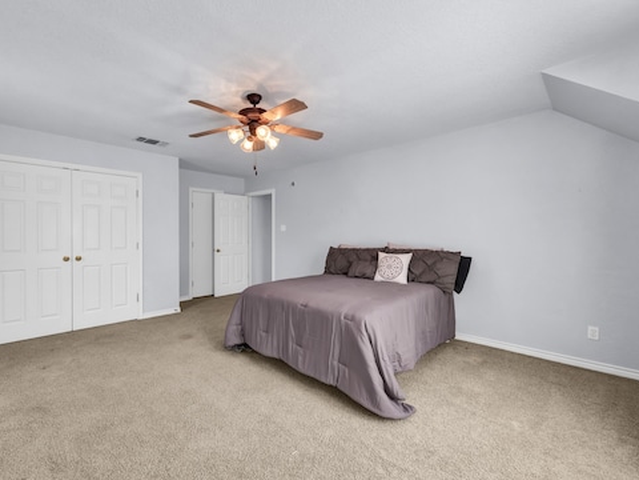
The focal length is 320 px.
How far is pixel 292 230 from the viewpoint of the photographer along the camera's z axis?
213 inches

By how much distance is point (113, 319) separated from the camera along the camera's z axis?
12.8ft

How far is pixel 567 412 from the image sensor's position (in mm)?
2268

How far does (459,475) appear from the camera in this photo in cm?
164

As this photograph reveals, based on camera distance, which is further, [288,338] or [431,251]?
[431,251]

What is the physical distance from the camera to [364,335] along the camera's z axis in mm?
2216

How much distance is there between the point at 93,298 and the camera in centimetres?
373

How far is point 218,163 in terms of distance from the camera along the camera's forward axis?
490cm

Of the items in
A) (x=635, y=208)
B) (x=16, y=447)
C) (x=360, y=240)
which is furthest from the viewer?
(x=360, y=240)

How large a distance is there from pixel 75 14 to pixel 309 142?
2.71 m

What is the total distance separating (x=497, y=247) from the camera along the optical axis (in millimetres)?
3491

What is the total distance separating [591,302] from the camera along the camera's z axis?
3.05 meters

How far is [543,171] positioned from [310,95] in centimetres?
232

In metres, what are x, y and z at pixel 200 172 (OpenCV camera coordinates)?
(-2.17, -1.21, 5.49)

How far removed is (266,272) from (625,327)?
4970 millimetres

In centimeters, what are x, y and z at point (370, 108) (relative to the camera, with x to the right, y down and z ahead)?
(45, -121, 300)

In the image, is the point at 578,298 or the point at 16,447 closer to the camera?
the point at 16,447

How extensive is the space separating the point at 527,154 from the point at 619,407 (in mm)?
2173

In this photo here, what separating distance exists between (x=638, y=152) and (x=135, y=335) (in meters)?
5.03

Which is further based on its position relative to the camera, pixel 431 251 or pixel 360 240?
pixel 360 240

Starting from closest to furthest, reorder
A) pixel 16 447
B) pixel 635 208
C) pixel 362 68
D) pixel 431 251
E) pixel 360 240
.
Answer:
pixel 16 447
pixel 362 68
pixel 635 208
pixel 431 251
pixel 360 240

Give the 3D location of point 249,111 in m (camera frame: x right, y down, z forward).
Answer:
(-0.55, -0.99, 2.40)

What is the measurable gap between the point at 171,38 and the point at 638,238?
3.76 metres
